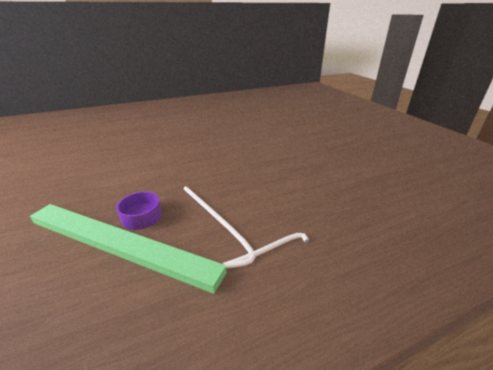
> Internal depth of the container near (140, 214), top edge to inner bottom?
Approximately 2.0 centimeters.
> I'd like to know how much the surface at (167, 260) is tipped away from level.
Approximately 0°.
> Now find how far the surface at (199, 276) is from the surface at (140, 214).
Approximately 13.1 centimeters.
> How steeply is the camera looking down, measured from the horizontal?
Approximately 33°.
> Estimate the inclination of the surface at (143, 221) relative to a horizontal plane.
Approximately 87°.
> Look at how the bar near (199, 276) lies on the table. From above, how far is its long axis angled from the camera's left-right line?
Approximately 23°.
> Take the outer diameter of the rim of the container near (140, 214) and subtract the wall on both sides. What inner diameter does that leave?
Approximately 5.3 centimeters.
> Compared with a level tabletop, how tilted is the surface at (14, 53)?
Approximately 90°.
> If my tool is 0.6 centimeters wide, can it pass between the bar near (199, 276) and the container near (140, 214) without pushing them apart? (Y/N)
Y.
